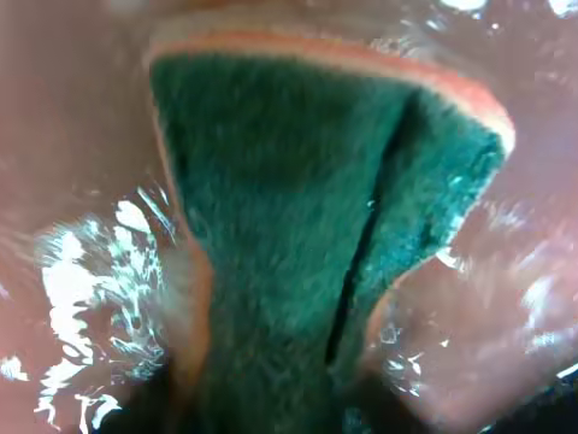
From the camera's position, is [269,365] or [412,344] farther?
[412,344]

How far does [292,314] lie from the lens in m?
0.07

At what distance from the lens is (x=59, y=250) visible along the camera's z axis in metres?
0.08

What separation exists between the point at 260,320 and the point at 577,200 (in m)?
0.07

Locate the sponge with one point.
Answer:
[301,241]

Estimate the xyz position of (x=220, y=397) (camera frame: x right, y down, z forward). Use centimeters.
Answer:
(-1.3, 3.4, 7.3)

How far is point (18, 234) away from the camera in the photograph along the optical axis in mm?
75

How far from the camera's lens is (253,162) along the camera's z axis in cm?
6.0

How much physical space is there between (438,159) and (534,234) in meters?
0.03

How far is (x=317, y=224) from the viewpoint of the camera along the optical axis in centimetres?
6.4

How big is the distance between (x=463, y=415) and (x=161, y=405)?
7.9 centimetres

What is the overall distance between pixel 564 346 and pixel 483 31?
7.4 cm

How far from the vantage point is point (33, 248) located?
0.250 feet

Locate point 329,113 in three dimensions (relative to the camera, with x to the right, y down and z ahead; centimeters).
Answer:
(0.6, -1.5, 5.9)

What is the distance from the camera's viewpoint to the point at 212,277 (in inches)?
2.71

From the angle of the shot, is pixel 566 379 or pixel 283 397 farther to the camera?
pixel 566 379

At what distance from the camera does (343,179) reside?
0.06 m
